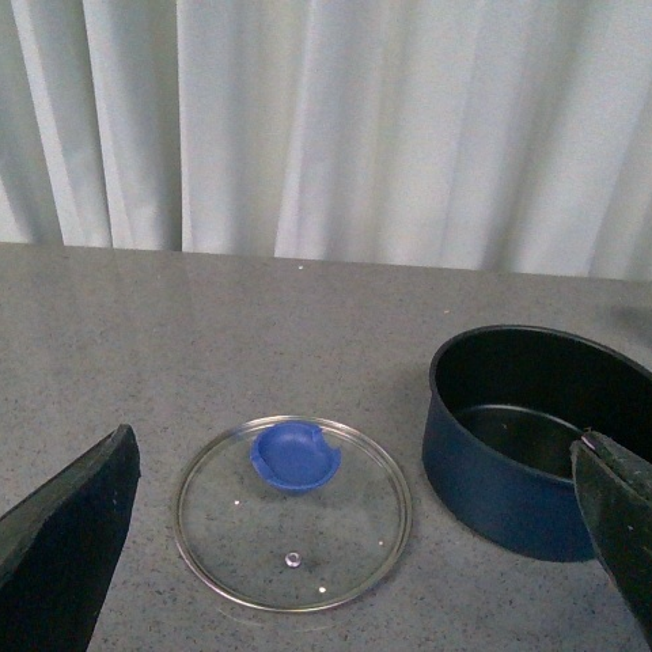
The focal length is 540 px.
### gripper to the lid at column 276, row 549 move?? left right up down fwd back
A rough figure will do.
2 cm to the left / 23 cm down / 16 cm forward

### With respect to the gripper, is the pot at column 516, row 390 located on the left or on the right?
right

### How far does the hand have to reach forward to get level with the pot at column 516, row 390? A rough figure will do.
approx. 30 cm

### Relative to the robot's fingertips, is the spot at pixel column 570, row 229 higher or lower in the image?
higher

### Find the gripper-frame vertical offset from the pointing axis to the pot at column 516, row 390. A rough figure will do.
21 cm down

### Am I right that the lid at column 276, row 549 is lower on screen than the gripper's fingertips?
yes

